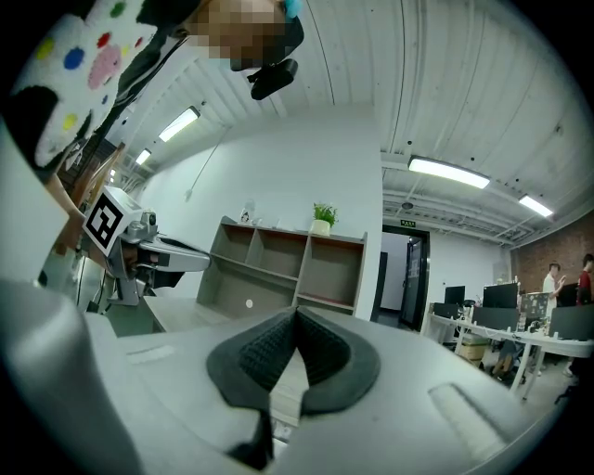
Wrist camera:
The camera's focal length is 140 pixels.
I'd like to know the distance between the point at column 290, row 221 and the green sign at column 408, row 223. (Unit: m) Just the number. 2.70
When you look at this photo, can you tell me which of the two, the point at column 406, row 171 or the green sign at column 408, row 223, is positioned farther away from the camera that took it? green sign at column 408, row 223
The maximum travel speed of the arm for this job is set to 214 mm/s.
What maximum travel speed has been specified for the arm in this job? The maximum travel speed specified for the arm is 214 mm/s.
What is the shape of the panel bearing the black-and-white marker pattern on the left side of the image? Square
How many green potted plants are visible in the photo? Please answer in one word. One
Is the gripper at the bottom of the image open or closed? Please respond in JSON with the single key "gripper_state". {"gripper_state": "open"}
